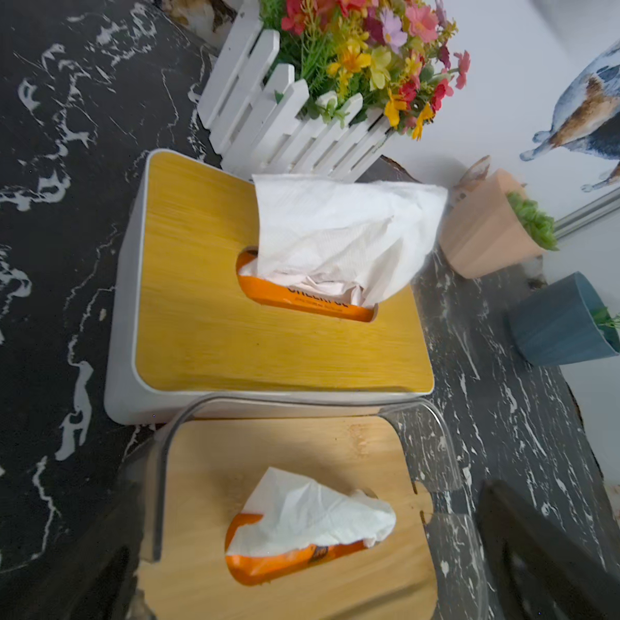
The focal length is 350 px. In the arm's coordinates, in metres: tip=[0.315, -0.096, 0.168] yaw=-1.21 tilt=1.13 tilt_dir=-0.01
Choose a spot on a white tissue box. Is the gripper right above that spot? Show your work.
White tissue box: at (207, 344)
Going straight down, the gripper lands at: (198, 508)
Gap right in the picture ≈ -0.016 m, ignoring height (the point only appears right of the landing spot because of the viewpoint)
Gap up in the picture ≈ 0.064 m
Picture right, in the arm's axes = (cos(yaw), sin(yaw)) = (cos(-1.21), sin(-1.21)) = (0.353, -0.936)
Picture up, in the arm's axes = (-sin(yaw), cos(yaw)) = (0.936, 0.353)
Move = gap right × picture right + gap up × picture up = -0.016 × (0.353, -0.936) + 0.064 × (0.936, 0.353) = (0.054, 0.038) m
Goal = tip + move = (0.315, -0.096) + (0.054, 0.038) = (0.369, -0.058) m
Length of the move = √(0.054² + 0.038²) = 0.066 m
Lined up (within 0.02 m)? 0.066 ≥ 0.02, so no
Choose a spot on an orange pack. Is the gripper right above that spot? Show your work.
Orange pack: at (277, 563)
Going straight down, the gripper lands at: (198, 508)
Gap right in the picture ≈ 0.034 m
Gap up in the picture ≈ -0.019 m
Picture right, in the arm's axes = (cos(yaw), sin(yaw)) = (cos(-1.21), sin(-1.21)) = (0.353, -0.936)
Picture up, in the arm's axes = (-sin(yaw), cos(yaw)) = (0.936, 0.353)
Move = gap right × picture right + gap up × picture up = 0.034 × (0.353, -0.936) + (-0.019) × (0.936, 0.353) = (-0.006, -0.039) m
Goal = tip + move = (0.315, -0.096) + (-0.006, -0.039) = (0.309, -0.135) m
Length of the move = √((-0.006)² + (-0.039)²) = 0.039 m
Lined up (within 0.02 m)? 0.039 ≥ 0.02, so no
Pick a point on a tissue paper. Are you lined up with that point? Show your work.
Tissue paper: at (314, 510)
Going straight down, the gripper lands at: (198, 508)
Gap right in the picture ≈ 0.044 m
Gap up in the picture ≈ 0.000 m
Picture right, in the arm's axes = (cos(yaw), sin(yaw)) = (cos(-1.21), sin(-1.21)) = (0.353, -0.936)
Picture up, in the arm's axes = (-sin(yaw), cos(yaw)) = (0.936, 0.353)
Move = gap right × picture right + gap up × picture up = 0.044 × (0.353, -0.936) + 0.000 × (0.936, 0.353) = (0.016, -0.041) m
Goal = tip + move = (0.315, -0.096) + (0.016, -0.041) = (0.331, -0.137) m
Length of the move = √(0.016² + (-0.041)²) = 0.044 m
Lined up (within 0.02 m)? 0.044 ≥ 0.02, so no
